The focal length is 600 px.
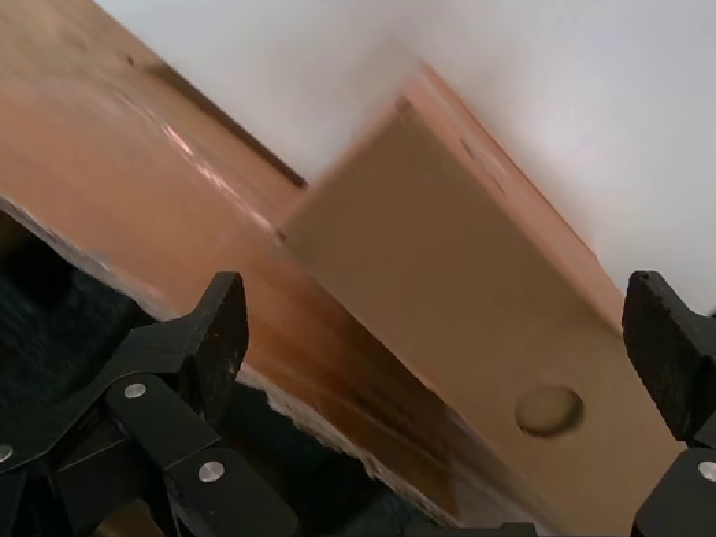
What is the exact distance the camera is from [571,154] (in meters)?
0.364

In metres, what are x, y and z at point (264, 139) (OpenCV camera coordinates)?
(-0.056, -0.078, 0.361)

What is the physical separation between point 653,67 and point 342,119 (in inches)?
7.36

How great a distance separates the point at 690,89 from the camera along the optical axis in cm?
34.6

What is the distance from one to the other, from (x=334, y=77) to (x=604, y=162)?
17.6cm

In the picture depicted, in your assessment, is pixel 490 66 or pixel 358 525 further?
pixel 358 525

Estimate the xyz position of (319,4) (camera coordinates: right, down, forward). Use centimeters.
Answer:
(-2.1, -14.6, 32.8)

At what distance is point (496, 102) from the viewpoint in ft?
1.150

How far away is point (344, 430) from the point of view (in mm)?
233

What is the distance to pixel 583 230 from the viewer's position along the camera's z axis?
0.387m

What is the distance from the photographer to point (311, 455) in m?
0.546

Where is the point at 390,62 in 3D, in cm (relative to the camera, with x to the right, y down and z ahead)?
(1.9, -11.9, 34.1)

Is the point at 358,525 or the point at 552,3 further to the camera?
the point at 358,525

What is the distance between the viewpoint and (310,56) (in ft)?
1.115

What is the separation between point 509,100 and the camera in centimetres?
35.0

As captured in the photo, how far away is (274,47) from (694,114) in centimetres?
25.6

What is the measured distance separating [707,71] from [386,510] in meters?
0.361

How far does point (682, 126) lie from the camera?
14.02 inches

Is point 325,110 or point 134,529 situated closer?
point 325,110

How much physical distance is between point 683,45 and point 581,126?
7.3 cm

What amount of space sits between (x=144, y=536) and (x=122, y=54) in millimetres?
349
